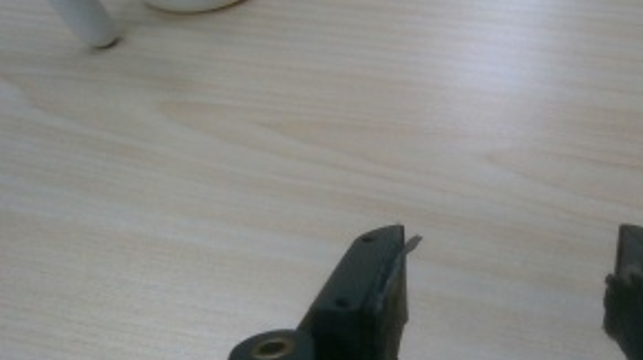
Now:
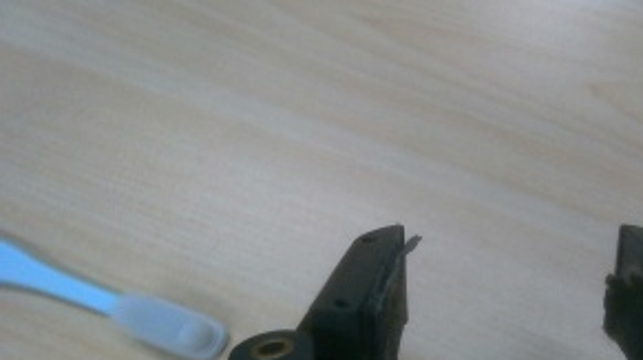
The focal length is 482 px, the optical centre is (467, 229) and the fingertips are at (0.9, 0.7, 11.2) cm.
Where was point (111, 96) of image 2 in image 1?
out of view
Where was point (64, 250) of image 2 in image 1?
out of view
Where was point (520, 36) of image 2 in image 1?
[414, 121]
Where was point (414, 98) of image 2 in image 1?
[313, 188]
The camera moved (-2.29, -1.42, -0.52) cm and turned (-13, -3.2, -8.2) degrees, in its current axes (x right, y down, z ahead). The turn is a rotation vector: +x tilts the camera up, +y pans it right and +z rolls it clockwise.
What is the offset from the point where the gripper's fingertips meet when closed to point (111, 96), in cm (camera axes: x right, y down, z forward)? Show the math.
Match in image 1: out of view, so can't triangulate
Depth by eye ≈ 18.2 cm
Right of the camera ≈ -13.6 cm
Down from the camera ≈ -5.1 cm
Offset = (right, down, depth) - fingertips = (-13.6, -5.1, 18.2) - (0.9, 0.7, 11.2) = (-14.5, -5.8, 7.0) cm
Is that point where the fingertips would close? no
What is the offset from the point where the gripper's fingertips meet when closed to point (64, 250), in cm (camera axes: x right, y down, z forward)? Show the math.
Match in image 1: out of view, so can't triangulate
Depth by eye ≈ 15.7 cm
Right of the camera ≈ -13.3 cm
Down from the camera ≈ 0.7 cm
Offset = (right, down, depth) - fingertips = (-13.3, 0.7, 15.7) - (0.9, 0.7, 11.2) = (-14.2, 0.0, 4.5) cm
Is that point where the fingertips would close? no
